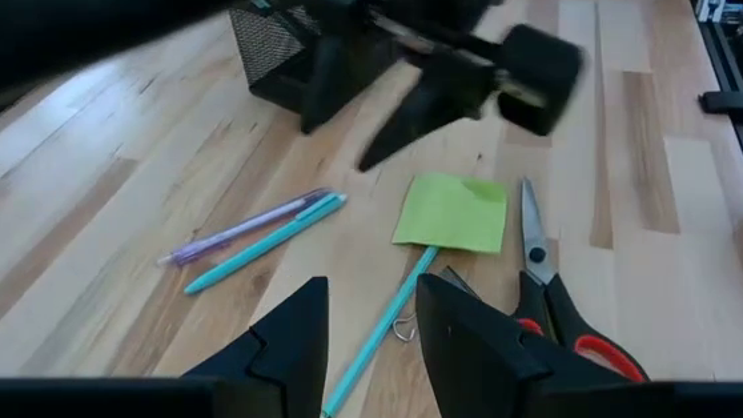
What's the distance from my viewpoint to the red-handled scissors, in meters? Reply in plain English.
From the viewpoint of this photo, the red-handled scissors is 0.269 meters away.
Using the camera on the wrist, should the hand be nudged up or down to point right at the red-handled scissors? Reply in plain English.
Aiming the end effector at the red-handled scissors requires, in the camera image, a move down.
What is the lateral distance, with direction, from the gripper tips to the teal pen near (330, 203), in meters? Reply in plain English.
Seen from the wrist camera, the teal pen near (330, 203) is offset from the fingertips by 0.015 meters to the left.
In this wrist-cam shot, is the red-handled scissors on the left or the right side of the fingers? Reply in plain English.
Horizontally, the red-handled scissors is offset from the gripper to the right.
Along the approach direction, how far is the teal pen near (330, 203) past the fingertips, in meters? Reply in plain English.
The approach-axis offset between the TCP and the teal pen near (330, 203) is 0.229 meters.
